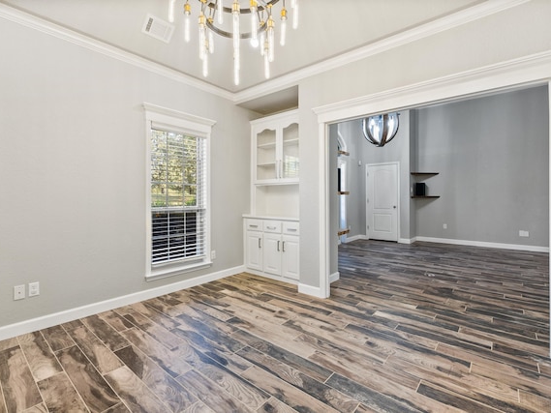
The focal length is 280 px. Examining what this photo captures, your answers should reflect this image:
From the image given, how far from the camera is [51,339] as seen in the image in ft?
7.69

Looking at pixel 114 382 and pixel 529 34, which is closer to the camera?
pixel 114 382

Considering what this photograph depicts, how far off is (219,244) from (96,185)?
1.86 m

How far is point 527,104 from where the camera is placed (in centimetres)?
645

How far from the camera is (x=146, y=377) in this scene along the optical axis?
1875 mm

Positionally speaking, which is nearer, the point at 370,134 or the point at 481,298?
the point at 481,298

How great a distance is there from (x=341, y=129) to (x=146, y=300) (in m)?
6.17

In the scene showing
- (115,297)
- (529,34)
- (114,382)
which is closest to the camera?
(114,382)

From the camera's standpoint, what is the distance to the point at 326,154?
11.1 feet

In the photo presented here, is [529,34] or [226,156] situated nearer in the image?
[529,34]

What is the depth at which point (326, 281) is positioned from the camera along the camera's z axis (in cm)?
342

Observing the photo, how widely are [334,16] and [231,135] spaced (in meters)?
2.13

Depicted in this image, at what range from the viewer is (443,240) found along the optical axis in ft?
24.4

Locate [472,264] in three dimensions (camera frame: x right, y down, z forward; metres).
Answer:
(3.56, 1.06, 5.17)

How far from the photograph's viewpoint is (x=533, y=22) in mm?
2229

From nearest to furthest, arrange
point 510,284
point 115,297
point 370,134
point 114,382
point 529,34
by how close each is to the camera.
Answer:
point 114,382 < point 529,34 < point 115,297 < point 510,284 < point 370,134

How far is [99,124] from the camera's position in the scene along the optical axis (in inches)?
114

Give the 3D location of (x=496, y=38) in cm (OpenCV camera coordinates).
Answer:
(182, -139, 236)

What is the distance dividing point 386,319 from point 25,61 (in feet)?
13.9

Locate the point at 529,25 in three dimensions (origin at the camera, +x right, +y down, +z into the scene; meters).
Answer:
(1.98, -1.42, 2.24)

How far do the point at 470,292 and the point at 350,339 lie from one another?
2.27 m

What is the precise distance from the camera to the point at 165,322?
2715 millimetres

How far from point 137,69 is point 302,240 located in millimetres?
2884
